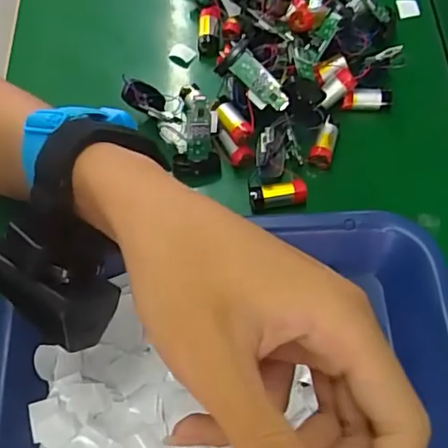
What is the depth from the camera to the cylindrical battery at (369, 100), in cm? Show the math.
Edges: (343, 100), (392, 100)
True span across the line of sight ≈ 3.5 cm
Span in the image = 392 − 343 = 49 px
Focal length ≈ 550 px
Distance = focal length × true span ÷ span in the image = 550 × 3.5 ÷ 49 = 39.3 cm
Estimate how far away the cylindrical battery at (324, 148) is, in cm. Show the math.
Edges: (331, 123), (317, 167)
True span across the line of sight ≈ 3.2 cm
Span in the image = √((331 − 317)² + (167 − 123)²) = 46 px
Distance = focal length × true span ÷ span in the image = 550 × 3.2 ÷ 46 = 38.3 cm
